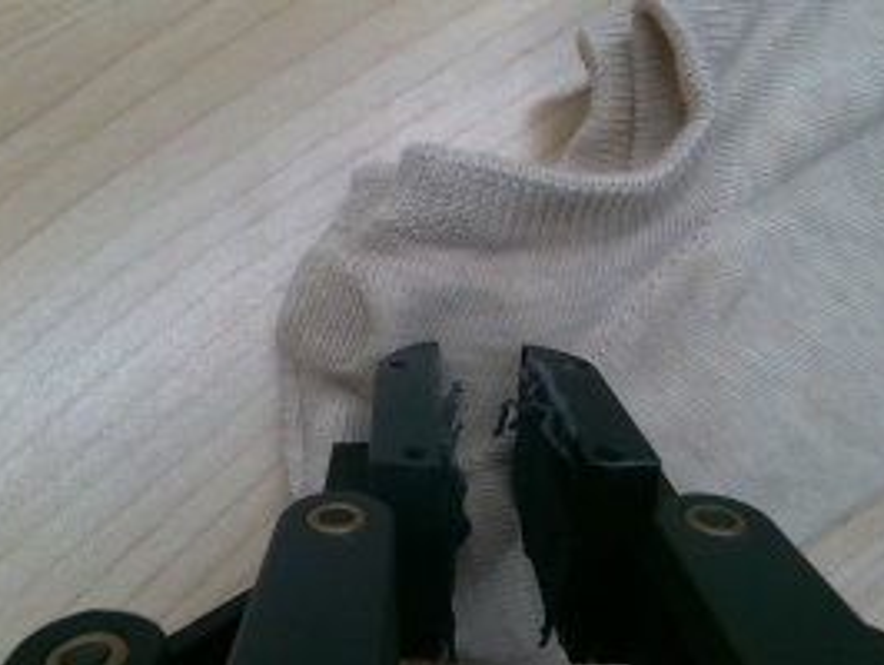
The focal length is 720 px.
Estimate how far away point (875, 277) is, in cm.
11.9
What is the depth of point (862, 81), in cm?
11.3
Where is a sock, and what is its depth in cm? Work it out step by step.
Pixel: (732, 251)
Edges: (575, 89), (848, 506)
Size in pixels = √((848 − 575)² + (506 − 89)²) = 498 px
Real size ≈ 8.2 cm
Distance = focal length × real size / size in pixels = 720 × 8.2 / 498 = 11.9 cm
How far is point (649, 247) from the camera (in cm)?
10.7
